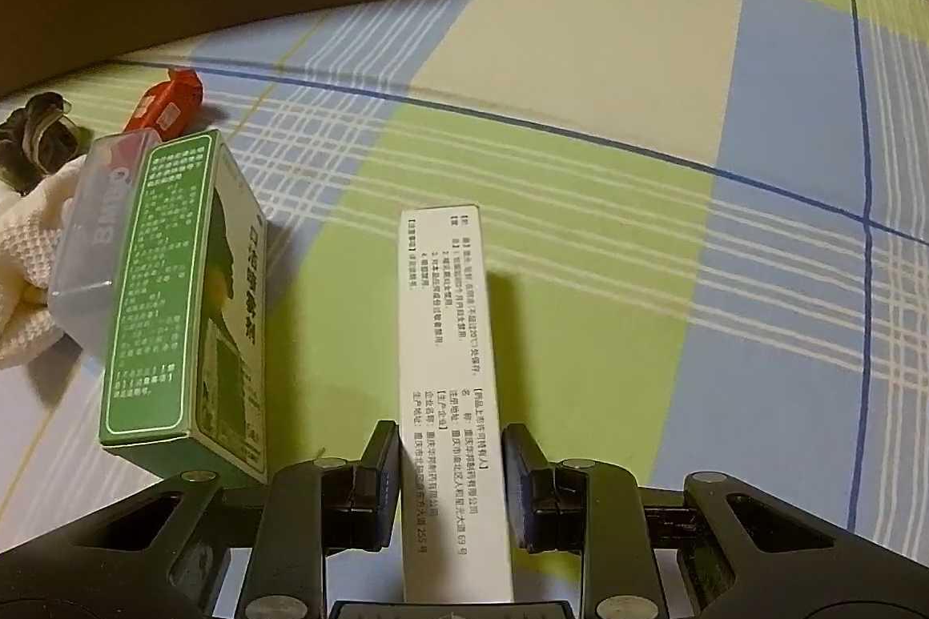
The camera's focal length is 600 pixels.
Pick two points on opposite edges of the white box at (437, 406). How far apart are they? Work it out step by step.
True size ≈ 2.2 cm
Edges: (400, 408), (497, 403)
Size in pixels = √((497 - 400)² + (408 - 403)²) = 97 px
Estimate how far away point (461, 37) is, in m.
0.286
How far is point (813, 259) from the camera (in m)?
0.204
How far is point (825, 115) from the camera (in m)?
0.238
